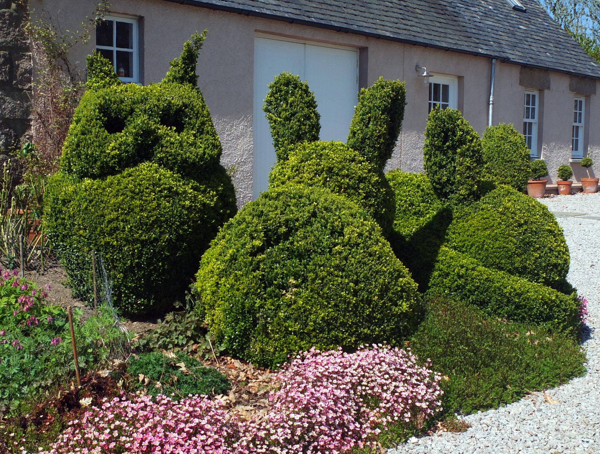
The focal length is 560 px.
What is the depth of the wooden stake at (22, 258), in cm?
520.3
